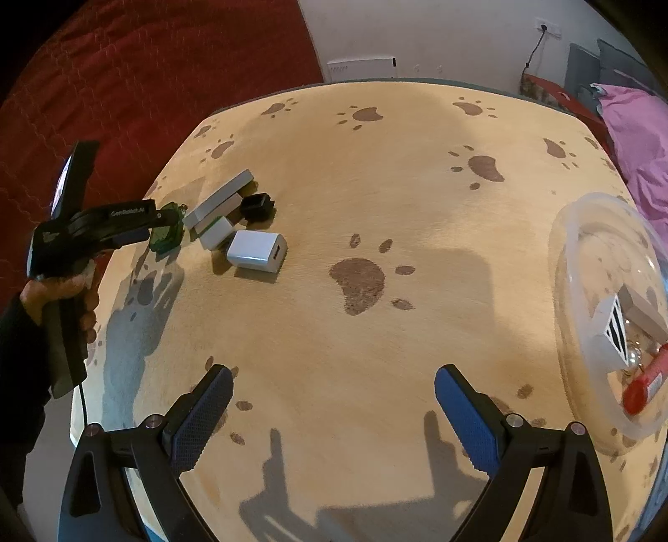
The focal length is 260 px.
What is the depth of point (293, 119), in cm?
30.3
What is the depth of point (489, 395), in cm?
13.6
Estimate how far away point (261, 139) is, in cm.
29.9
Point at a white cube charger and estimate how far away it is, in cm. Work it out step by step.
Pixel: (256, 251)
Edge pixels: (253, 269), (260, 231)
Apparent size = sqrt((260 - 253)^2 + (269 - 231)^2) = 39 px
Real size: about 3.1 cm
Distance from the camera = focal length * real size / apparent size = 260 * 3.1 / 39 = 20.7 cm
